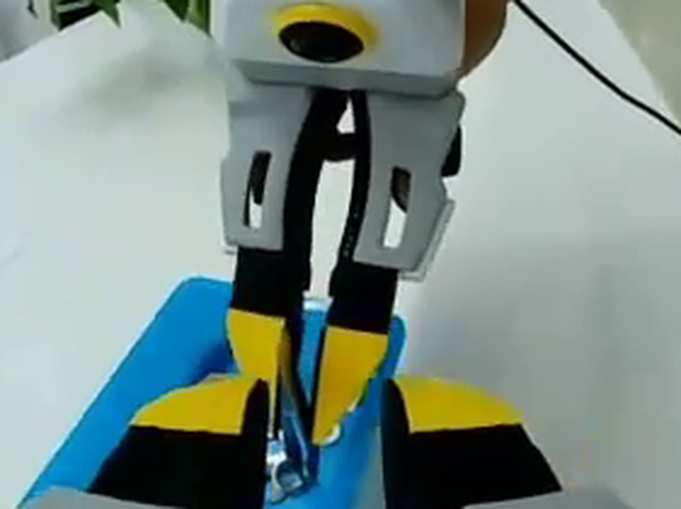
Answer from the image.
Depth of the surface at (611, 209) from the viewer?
0.353m
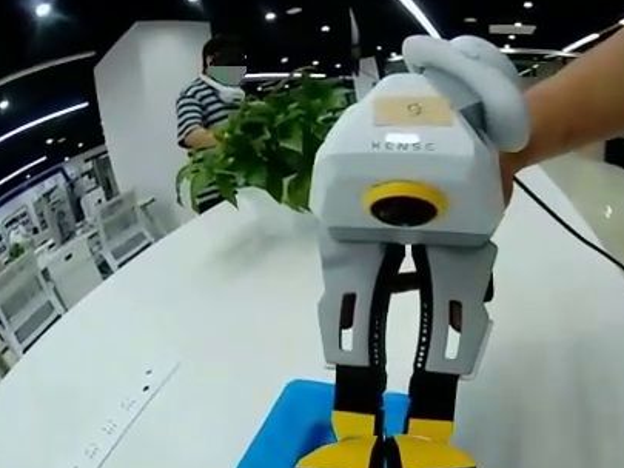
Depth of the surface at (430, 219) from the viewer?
0.107m
